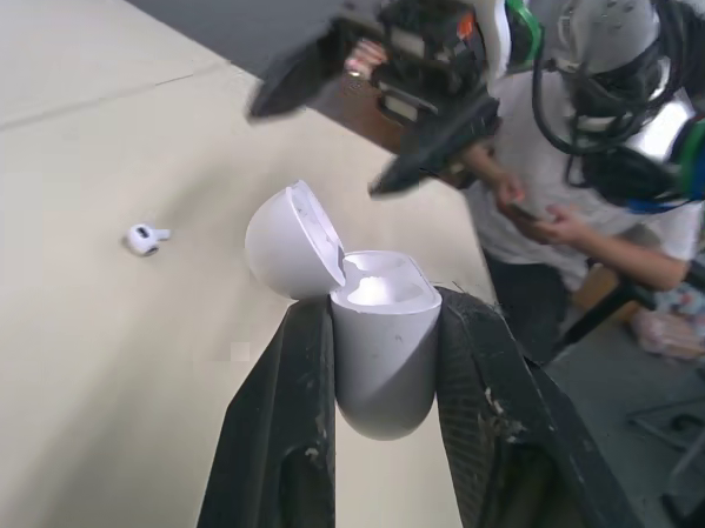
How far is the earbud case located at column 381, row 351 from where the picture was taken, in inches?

3.2 inches

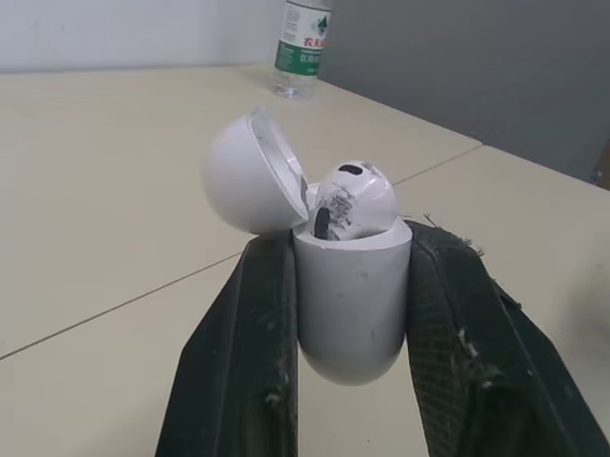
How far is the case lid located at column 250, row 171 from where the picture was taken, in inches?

3.1 inches

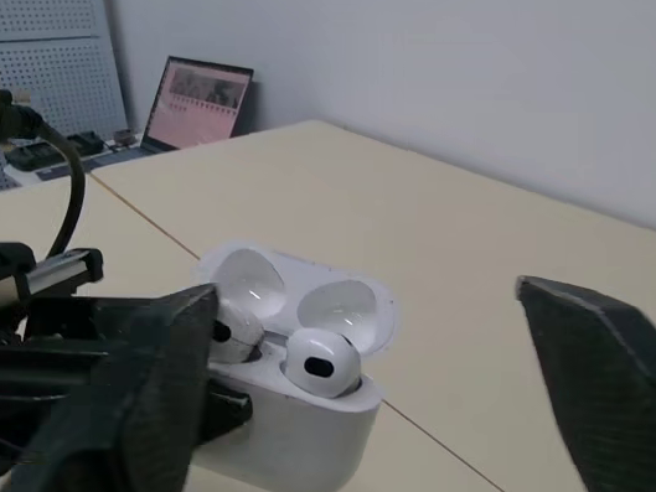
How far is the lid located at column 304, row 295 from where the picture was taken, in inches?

4.5 inches

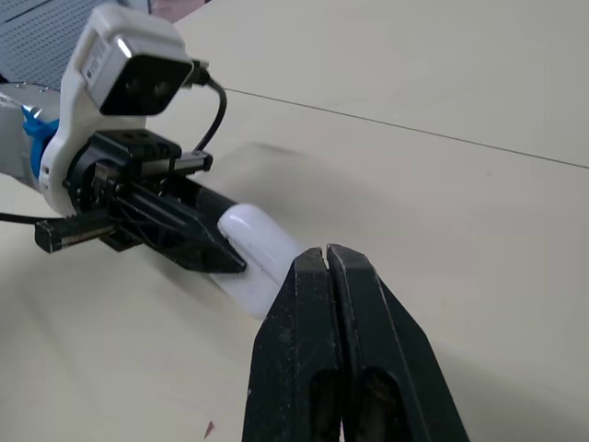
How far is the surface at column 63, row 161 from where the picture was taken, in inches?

7.2 inches

